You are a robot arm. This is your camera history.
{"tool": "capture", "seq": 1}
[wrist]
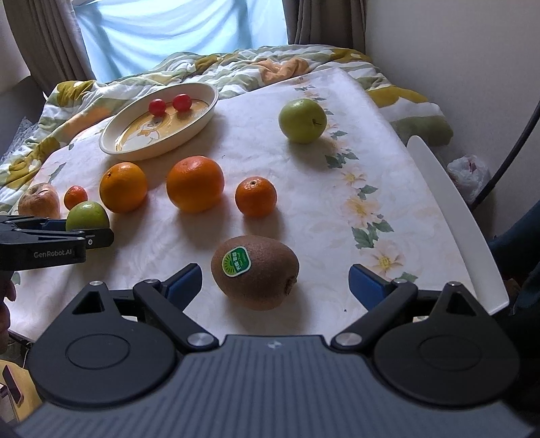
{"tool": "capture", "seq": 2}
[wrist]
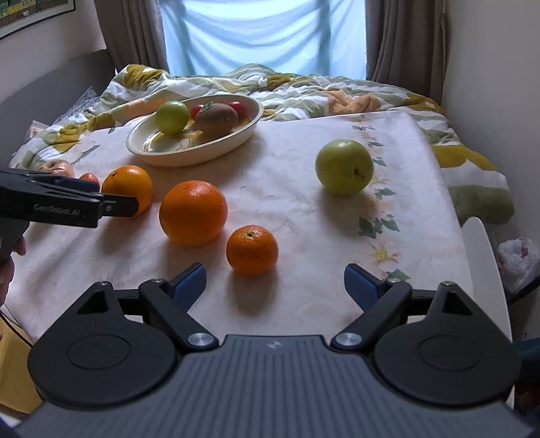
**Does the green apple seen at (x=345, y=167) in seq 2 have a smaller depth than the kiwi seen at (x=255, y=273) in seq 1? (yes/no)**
No.

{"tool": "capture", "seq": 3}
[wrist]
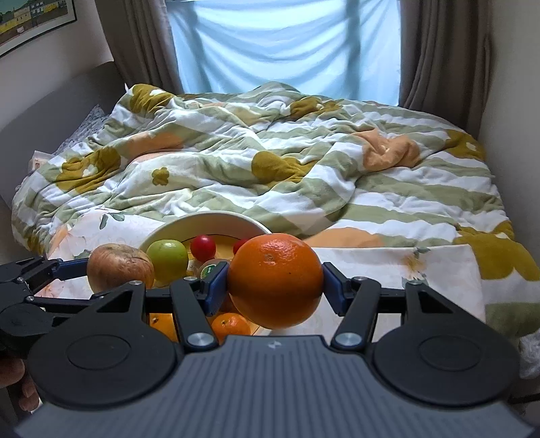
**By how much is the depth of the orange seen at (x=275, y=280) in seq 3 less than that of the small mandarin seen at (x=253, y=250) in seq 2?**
5.2 centimetres.

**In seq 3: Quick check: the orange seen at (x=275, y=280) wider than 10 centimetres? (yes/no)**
No.

